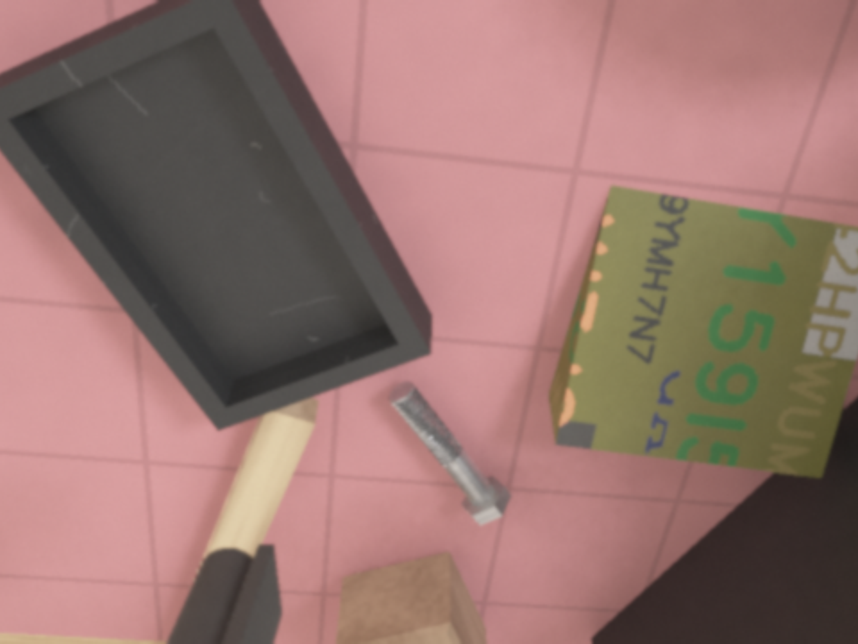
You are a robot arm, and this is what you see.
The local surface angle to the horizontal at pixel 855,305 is 18 deg.
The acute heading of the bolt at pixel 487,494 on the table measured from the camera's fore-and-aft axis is 32 deg.
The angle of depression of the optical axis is 55 deg.
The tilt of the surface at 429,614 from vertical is 0 deg.
